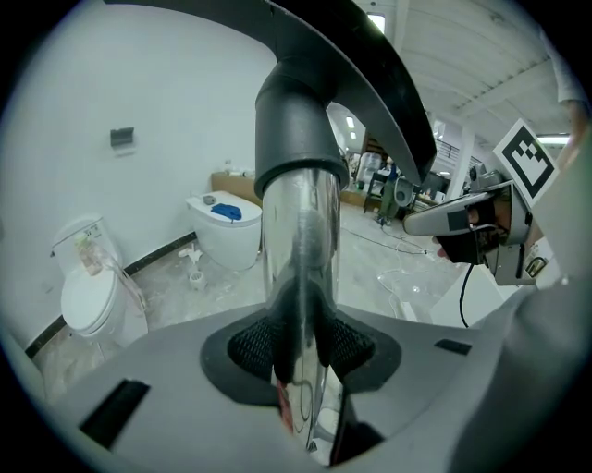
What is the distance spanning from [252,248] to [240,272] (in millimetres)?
231

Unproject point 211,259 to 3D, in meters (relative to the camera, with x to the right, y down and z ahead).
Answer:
(-0.765, 0.221, 1.110)

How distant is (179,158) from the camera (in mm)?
894

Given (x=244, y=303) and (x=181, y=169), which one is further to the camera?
(x=181, y=169)

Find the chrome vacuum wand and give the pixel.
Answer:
(299, 241)

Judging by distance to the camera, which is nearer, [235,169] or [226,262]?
[226,262]

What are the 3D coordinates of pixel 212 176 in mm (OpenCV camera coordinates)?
(-884, -595, 1250)

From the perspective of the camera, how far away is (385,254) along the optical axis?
4.923ft

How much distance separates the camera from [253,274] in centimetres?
104.5

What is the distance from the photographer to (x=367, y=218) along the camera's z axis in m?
2.49

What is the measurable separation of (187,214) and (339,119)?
524.1 centimetres

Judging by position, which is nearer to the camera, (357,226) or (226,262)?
(226,262)

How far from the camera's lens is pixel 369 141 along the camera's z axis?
3.66 meters

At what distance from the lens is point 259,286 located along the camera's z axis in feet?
3.13

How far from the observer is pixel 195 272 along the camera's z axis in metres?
0.84

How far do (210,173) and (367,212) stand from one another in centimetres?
286.7

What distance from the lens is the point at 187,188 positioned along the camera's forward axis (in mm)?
1068

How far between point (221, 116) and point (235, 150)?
0.40m
